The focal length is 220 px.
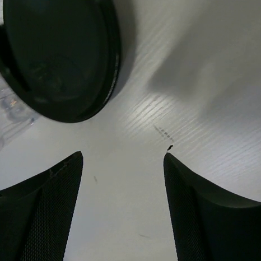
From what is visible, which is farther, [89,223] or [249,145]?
[89,223]

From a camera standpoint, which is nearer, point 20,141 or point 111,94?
point 111,94

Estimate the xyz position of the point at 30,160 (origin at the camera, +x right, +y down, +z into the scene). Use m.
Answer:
(-0.143, 0.043, 0.313)

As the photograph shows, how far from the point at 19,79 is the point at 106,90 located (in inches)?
3.91

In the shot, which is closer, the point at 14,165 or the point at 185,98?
the point at 185,98

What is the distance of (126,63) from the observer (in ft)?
0.570

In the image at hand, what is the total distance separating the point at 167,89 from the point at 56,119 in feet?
0.372

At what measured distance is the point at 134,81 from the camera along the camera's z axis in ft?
0.585

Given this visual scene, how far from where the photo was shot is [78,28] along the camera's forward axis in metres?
0.162

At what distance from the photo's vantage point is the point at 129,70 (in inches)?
6.92

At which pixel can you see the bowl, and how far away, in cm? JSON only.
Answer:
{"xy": [53, 52], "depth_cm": 18.3}

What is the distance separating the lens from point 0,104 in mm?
275

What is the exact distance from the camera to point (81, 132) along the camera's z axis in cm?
23.7

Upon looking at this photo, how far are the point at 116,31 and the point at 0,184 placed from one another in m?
0.381

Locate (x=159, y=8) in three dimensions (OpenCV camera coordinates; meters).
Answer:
(0.019, -0.081, 0.144)

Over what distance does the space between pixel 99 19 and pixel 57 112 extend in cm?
9.9

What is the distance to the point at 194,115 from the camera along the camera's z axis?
0.169m

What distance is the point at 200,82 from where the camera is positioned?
0.509 feet
